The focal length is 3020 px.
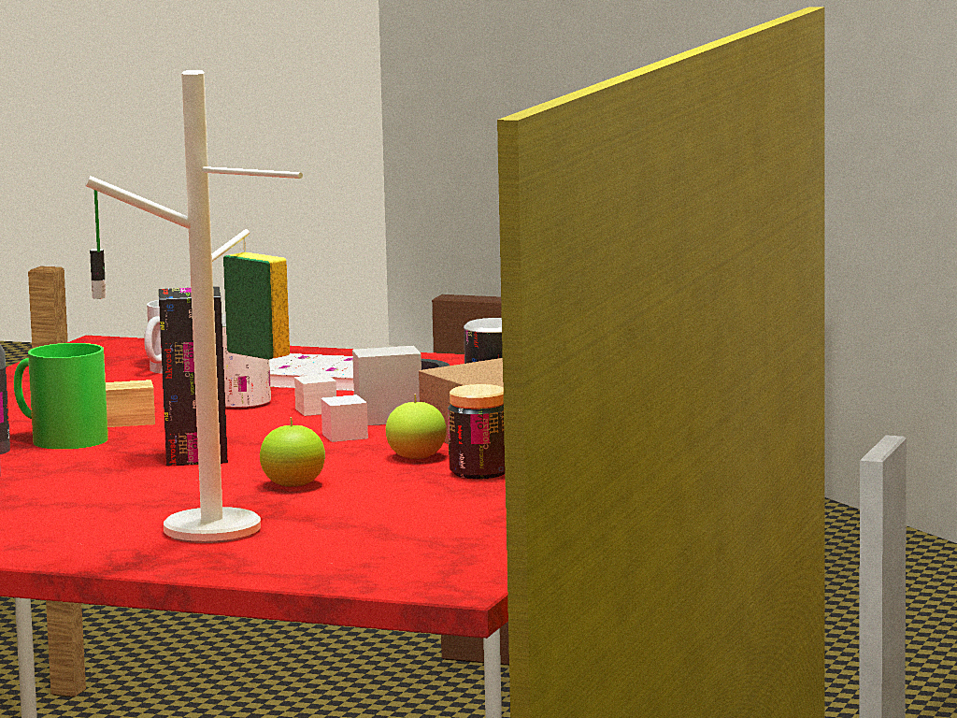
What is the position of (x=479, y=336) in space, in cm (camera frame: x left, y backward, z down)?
(-0.2, -365.8, -2.8)

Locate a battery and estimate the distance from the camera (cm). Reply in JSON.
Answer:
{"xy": [97, 274], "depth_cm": 308.9}

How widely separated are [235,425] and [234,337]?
0.436 metres

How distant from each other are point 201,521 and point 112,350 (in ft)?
3.342

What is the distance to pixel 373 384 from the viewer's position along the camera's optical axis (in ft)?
11.925

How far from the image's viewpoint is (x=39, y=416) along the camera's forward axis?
356.5 cm

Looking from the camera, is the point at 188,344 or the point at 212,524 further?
the point at 188,344

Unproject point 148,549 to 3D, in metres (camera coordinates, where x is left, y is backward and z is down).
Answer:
(0.340, -3.109, 0.196)

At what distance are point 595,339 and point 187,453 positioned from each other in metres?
0.664

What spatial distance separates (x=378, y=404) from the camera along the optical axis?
3641 mm

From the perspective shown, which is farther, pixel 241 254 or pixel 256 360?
pixel 256 360

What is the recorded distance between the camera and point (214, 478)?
10.341 feet

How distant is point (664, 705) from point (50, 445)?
80.9 centimetres

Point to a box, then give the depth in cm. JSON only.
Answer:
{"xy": [386, 380], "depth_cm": 363.7}

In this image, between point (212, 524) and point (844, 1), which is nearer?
point (212, 524)

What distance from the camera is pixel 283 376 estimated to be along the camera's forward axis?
12.701ft

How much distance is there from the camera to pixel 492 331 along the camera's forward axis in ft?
11.984

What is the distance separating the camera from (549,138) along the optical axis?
9.291ft

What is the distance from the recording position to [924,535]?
666.7cm
